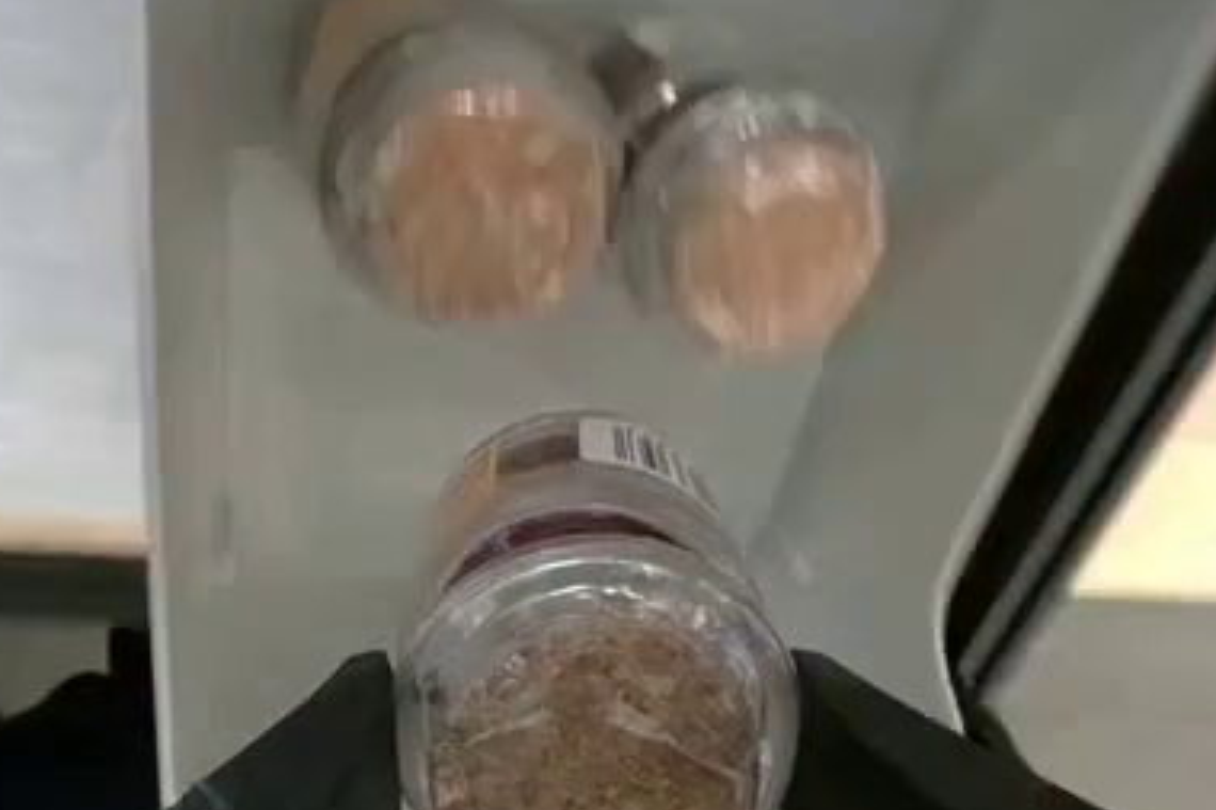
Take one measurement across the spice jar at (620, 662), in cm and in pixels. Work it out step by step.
Real size: about 3.6 cm
Edges: (398, 662), (788, 662)
Apparent size = 788 - 398 = 390 px
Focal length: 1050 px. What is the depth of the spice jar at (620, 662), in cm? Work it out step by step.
Distance = focal length * real size / apparent size = 1050 * 3.6 / 390 = 9.7 cm
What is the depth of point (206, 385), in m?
0.19
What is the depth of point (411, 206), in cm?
12.7
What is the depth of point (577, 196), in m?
0.13
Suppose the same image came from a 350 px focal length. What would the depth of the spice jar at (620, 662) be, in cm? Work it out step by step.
Distance = focal length * real size / apparent size = 350 * 3.6 / 390 = 3.2 cm
